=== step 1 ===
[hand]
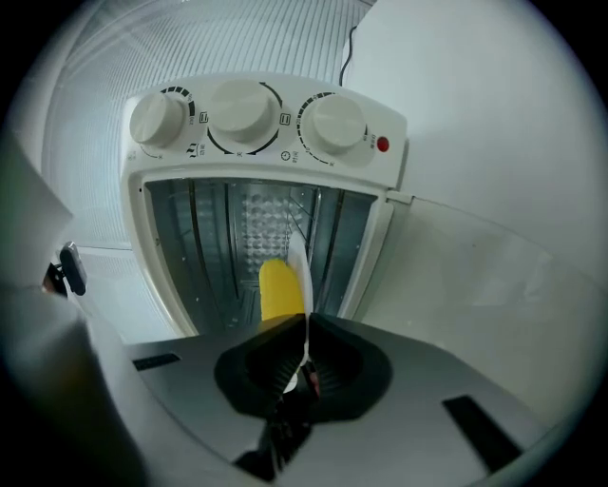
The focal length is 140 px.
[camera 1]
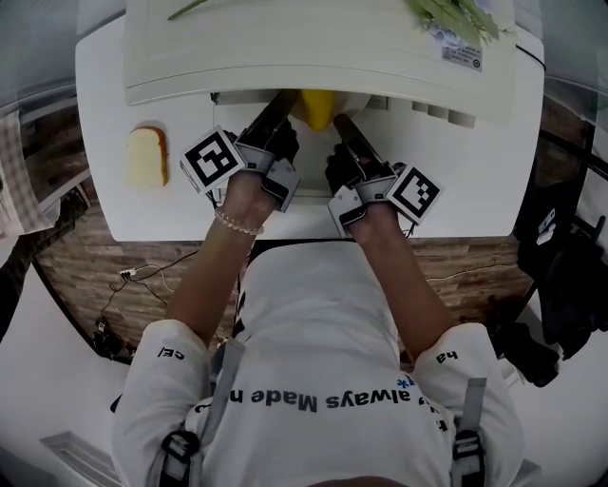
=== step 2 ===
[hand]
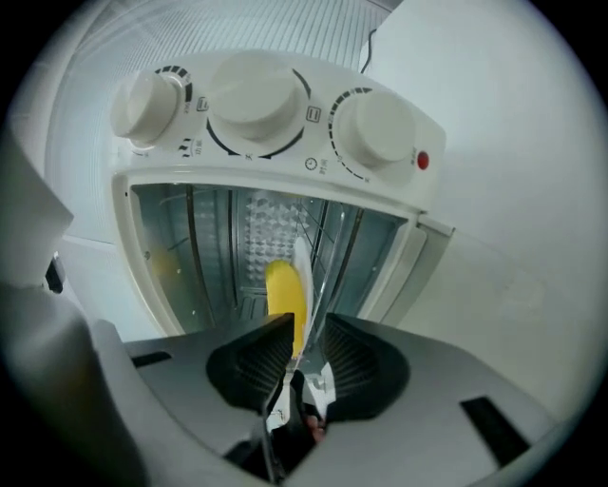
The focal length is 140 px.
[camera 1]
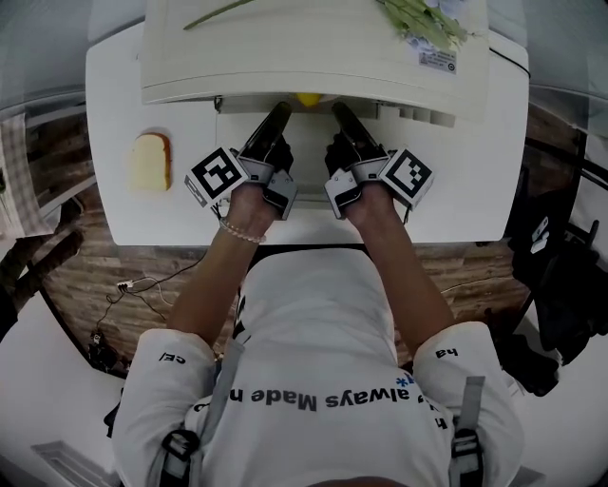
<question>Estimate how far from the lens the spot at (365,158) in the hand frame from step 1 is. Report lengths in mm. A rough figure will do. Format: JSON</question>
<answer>{"value_mm": 96}</answer>
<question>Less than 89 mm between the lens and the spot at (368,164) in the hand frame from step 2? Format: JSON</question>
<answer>{"value": true}</answer>
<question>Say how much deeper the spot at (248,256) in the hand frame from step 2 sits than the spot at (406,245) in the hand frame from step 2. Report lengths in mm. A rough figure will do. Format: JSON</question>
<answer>{"value_mm": 254}</answer>
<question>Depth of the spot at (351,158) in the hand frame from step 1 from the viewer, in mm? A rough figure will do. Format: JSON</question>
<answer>{"value_mm": 94}</answer>
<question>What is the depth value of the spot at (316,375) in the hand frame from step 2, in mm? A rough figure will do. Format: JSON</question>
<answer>{"value_mm": 223}</answer>
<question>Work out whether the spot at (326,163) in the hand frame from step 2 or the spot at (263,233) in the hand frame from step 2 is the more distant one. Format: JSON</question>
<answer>{"value": "spot at (263,233) in the hand frame from step 2"}</answer>
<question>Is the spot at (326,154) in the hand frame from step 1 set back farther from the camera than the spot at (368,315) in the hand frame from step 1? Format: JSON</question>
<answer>{"value": false}</answer>
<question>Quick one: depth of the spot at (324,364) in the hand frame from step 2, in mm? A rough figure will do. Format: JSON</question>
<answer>{"value_mm": 217}</answer>
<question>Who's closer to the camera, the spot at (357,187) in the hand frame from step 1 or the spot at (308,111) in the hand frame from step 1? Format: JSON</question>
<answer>{"value": "spot at (308,111) in the hand frame from step 1"}</answer>
